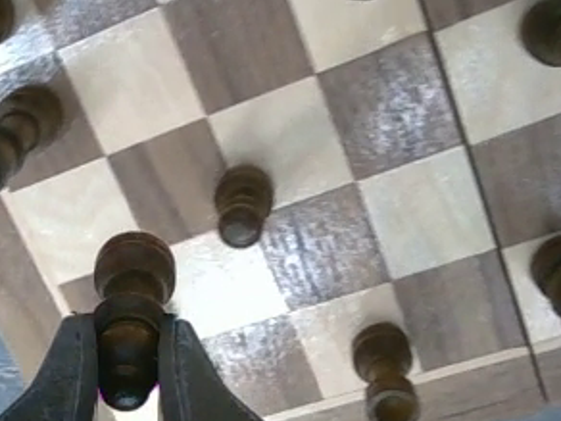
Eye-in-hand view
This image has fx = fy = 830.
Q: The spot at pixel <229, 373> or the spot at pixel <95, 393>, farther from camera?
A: spot at pixel <229, 373>
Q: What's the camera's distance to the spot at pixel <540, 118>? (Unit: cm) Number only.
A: 21.9
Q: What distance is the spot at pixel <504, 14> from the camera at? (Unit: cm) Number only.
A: 21.0
